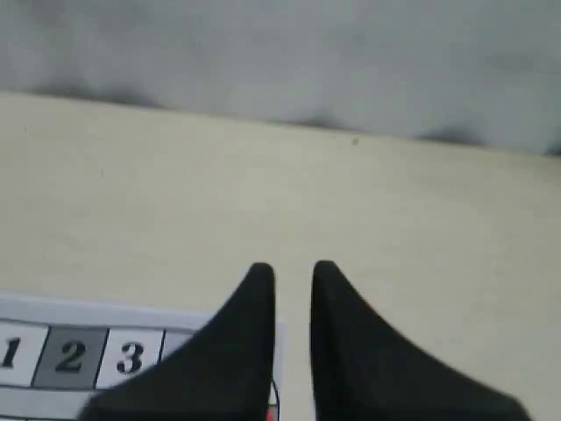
Looking at this photo, what's the depth of the spot at (127,84)?
[a] 47cm
[b] 86cm
-> a
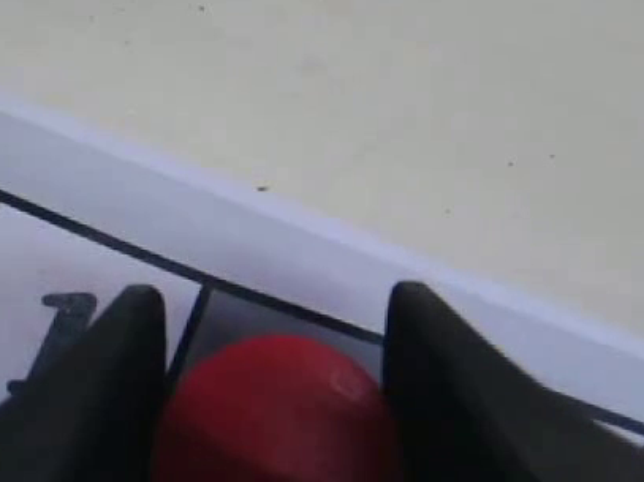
Looking at this photo, what's the depth of the spot at (407,376)?
[a] 21cm
[b] 11cm
-> b
